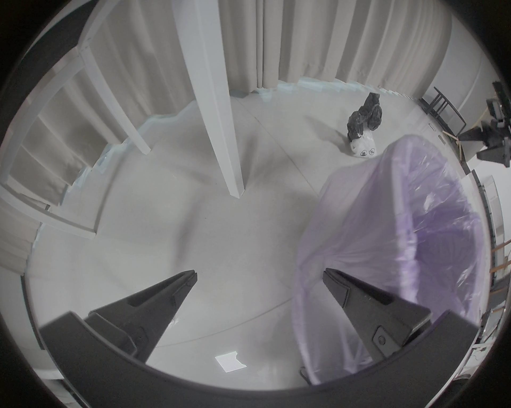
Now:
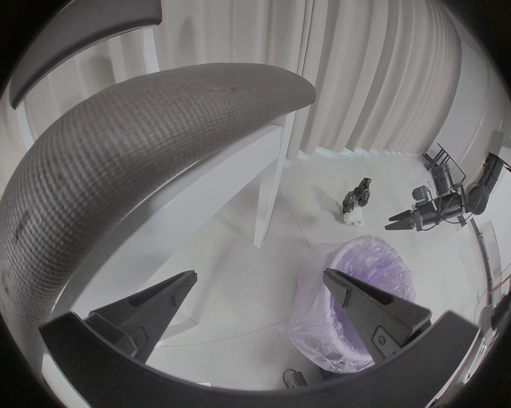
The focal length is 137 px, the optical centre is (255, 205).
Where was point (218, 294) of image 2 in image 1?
hidden
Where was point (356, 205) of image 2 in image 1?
[365, 128]
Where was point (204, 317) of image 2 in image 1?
[180, 307]
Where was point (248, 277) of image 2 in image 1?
[229, 242]
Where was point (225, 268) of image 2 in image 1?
[196, 235]
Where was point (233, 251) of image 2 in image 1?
[203, 210]
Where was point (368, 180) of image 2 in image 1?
[376, 95]
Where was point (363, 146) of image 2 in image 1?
[357, 79]
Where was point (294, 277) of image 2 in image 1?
[297, 233]
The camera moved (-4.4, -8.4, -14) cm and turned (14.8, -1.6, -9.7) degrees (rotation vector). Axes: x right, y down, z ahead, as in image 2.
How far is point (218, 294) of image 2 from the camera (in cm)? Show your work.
Same point in image 1: hidden, so can't triangulate
Estimated depth ≈ 35.2 cm
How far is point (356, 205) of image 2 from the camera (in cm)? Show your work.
Same point in image 1: (365, 128)
Lens distortion: too large to triangulate
Estimated depth ≈ 47.1 cm
